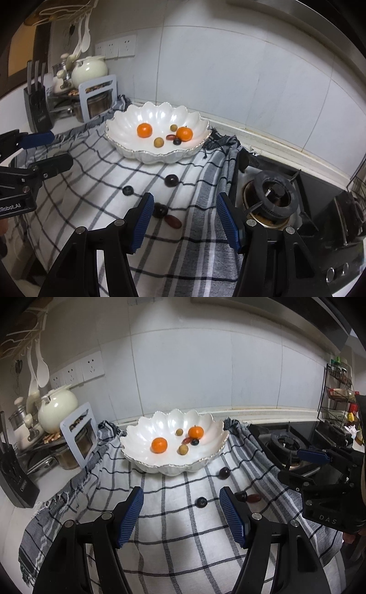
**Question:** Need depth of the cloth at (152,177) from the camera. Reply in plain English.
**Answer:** Roughly 29.5 cm from the viewpoint.

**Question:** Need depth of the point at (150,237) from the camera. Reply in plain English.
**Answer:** Roughly 19.5 cm from the viewpoint.

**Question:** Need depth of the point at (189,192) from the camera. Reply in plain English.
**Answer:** Roughly 27.8 cm from the viewpoint.

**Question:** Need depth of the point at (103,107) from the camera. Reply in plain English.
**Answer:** Roughly 47.9 cm from the viewpoint.

